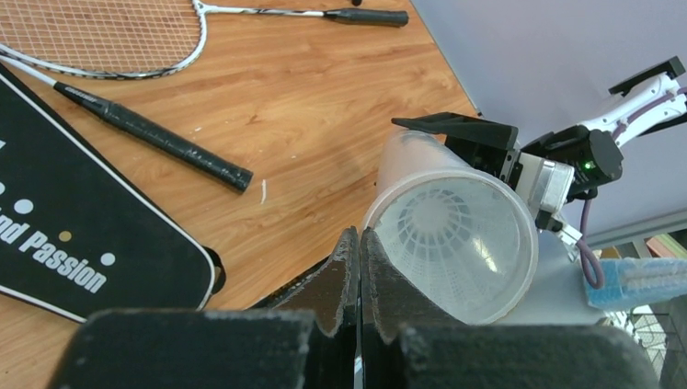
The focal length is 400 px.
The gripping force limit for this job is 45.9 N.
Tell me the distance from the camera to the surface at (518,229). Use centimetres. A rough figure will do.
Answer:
16
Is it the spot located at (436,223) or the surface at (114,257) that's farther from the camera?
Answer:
surface at (114,257)
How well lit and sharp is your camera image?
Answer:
Well lit and mostly clear.
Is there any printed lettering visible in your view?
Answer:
Yes, there is white lettering on a black item at the left.
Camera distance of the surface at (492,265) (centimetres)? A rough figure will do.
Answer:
16
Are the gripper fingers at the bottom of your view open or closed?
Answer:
They look closed, with their tips together.
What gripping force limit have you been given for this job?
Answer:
45.9 N
